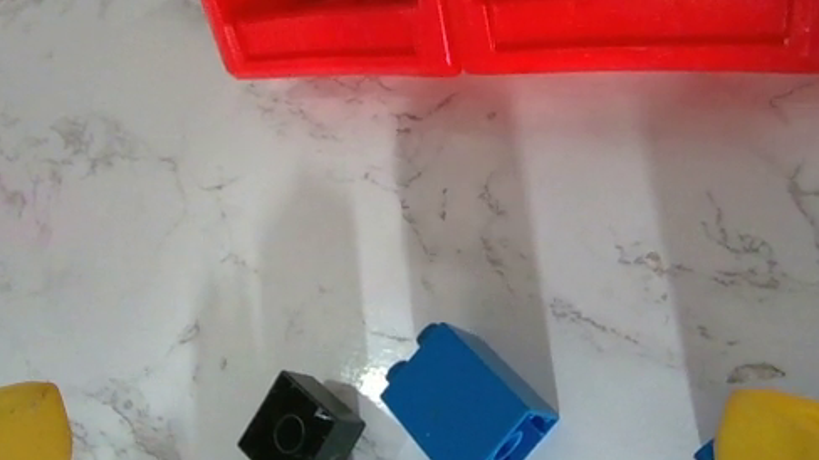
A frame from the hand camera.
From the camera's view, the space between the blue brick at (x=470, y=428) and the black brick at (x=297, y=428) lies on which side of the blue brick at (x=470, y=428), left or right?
Left
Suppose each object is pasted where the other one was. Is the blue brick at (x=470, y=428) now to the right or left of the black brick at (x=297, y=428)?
Left
